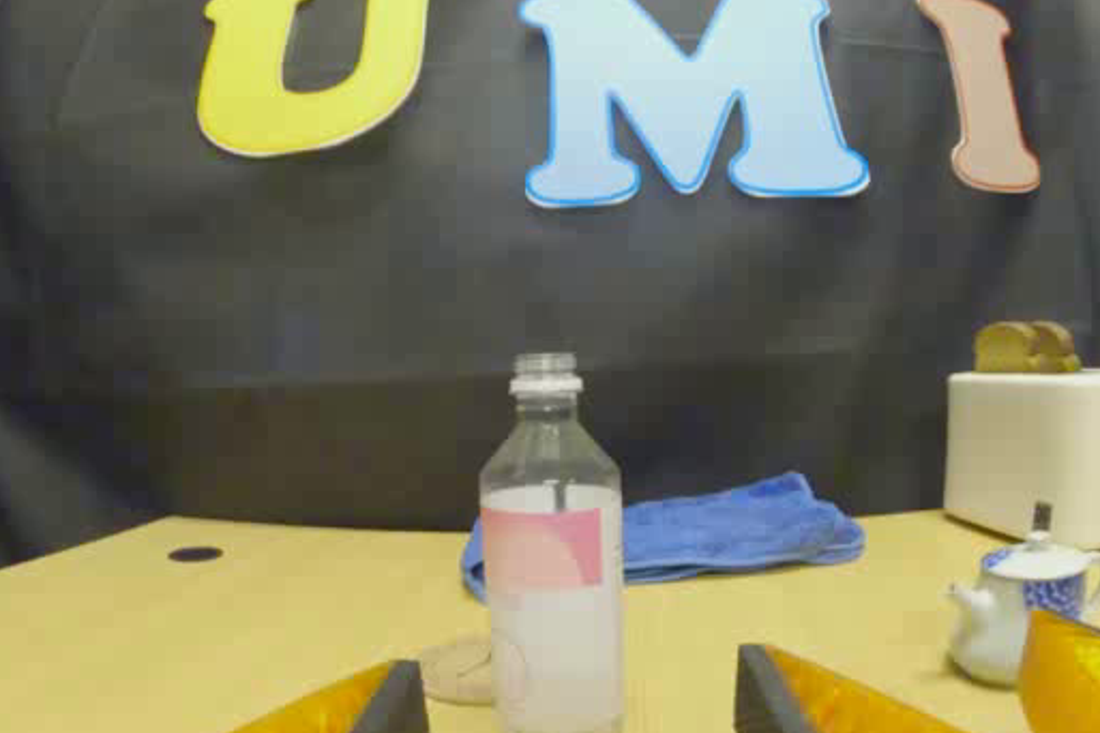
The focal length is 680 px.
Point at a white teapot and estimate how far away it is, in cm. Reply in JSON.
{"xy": [1041, 575], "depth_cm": 27.1}
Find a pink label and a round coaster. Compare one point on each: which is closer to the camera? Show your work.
Pink label: pixel (545, 554), depth ≈ 27.9 cm
Round coaster: pixel (459, 661), depth ≈ 39.3 cm
Depths: 27.9 < 39.3
Closer to the camera: pink label
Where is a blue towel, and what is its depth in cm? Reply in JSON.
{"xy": [755, 528], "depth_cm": 59.6}
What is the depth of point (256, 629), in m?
0.447
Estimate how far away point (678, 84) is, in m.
0.705
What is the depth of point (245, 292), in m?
0.741
